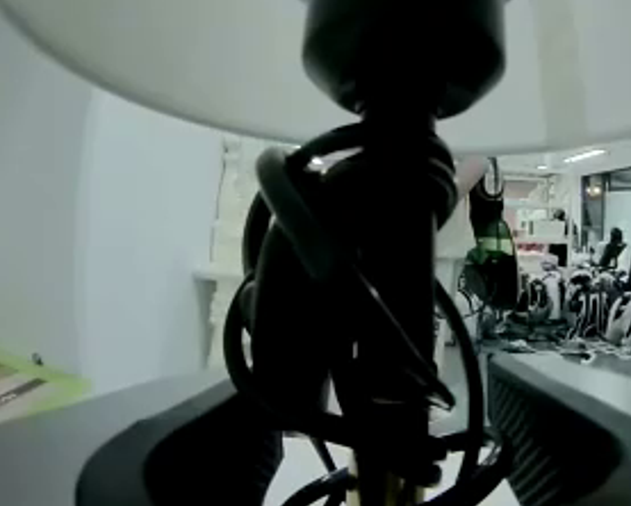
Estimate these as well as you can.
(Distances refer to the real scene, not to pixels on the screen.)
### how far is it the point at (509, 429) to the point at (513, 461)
approx. 1.0 cm

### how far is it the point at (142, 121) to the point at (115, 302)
approx. 37.8 cm

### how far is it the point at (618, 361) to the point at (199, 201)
approx. 279.6 cm

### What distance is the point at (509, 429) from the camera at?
approx. 9.3 cm

